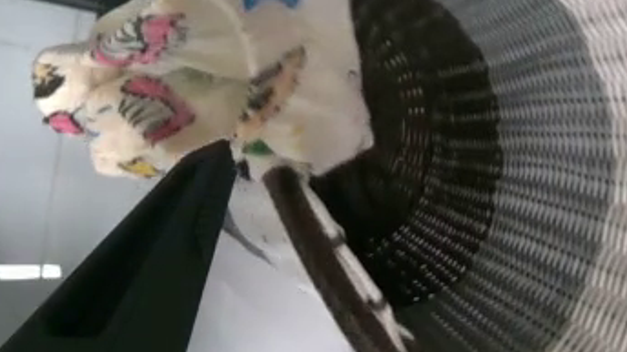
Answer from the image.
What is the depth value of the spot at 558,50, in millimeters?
487 millimeters
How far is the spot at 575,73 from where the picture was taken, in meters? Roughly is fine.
0.49 meters
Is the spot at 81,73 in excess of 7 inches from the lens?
Yep
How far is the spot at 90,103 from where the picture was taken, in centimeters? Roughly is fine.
23 centimeters
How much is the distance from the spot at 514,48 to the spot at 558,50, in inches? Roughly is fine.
2 inches
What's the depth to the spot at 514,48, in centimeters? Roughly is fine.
54 centimeters
